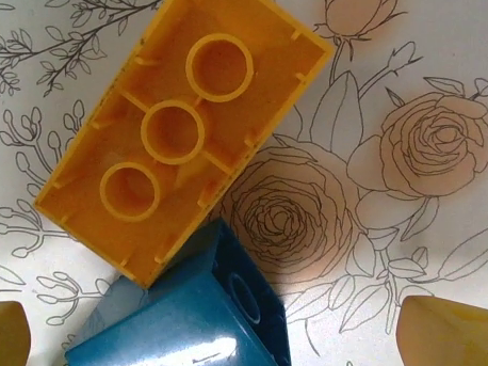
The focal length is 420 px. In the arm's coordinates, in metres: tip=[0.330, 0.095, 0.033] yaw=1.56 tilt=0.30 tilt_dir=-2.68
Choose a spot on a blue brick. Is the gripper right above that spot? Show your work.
Blue brick: at (184, 344)
Spot straight below the gripper: (214, 320)
Gap right in the picture ≈ -0.004 m
Gap up in the picture ≈ 0.001 m
Picture right, in the arm's axes = (cos(yaw), sin(yaw)) = (cos(1.56), sin(1.56)) = (0.011, 1.000)
Picture up, in the arm's axes = (-sin(yaw), cos(yaw)) = (-1.000, 0.011)
Move = gap right * picture right + gap up * picture up = -0.004 * (0.011, 1.000) + 0.001 * (-1.000, 0.011) = (-0.001, -0.004) m
New position = tip + move = (0.330, 0.095) + (-0.001, -0.004) = (0.329, 0.091) m
Distance to move = sqrt((-0.001)^2 + (-0.004)^2) = 0.004 m
Lined up (within 0.02 m)? 0.004 < 0.02, so yes
